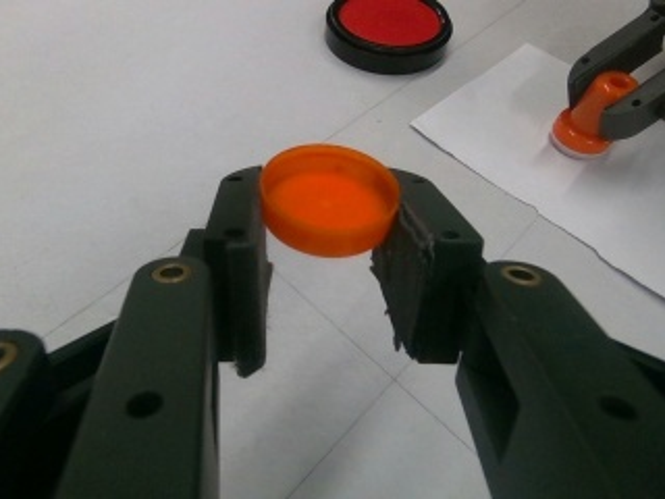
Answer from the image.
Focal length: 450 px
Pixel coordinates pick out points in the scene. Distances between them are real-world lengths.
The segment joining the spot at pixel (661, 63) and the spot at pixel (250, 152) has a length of 24 cm.
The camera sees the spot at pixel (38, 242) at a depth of 16 cm.
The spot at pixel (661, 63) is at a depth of 27 cm.
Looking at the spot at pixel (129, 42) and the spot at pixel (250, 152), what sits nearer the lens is the spot at pixel (250, 152).
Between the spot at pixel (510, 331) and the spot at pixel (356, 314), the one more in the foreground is the spot at pixel (510, 331).
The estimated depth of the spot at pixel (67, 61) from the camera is 23 cm.
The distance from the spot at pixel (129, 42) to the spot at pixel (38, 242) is 13 cm.
